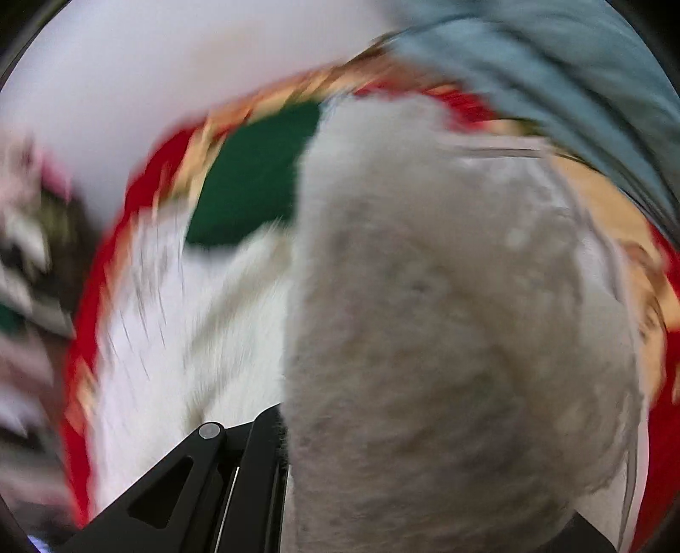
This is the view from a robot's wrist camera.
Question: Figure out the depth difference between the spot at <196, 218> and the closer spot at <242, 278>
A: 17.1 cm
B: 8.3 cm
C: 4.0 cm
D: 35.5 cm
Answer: B

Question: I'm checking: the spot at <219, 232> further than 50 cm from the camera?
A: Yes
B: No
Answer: B

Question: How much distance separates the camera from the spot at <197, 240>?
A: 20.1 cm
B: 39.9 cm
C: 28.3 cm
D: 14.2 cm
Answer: B

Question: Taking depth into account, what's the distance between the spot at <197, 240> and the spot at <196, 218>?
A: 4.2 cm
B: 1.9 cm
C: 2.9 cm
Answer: A

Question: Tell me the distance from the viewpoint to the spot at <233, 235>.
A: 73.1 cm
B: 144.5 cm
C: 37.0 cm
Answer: C

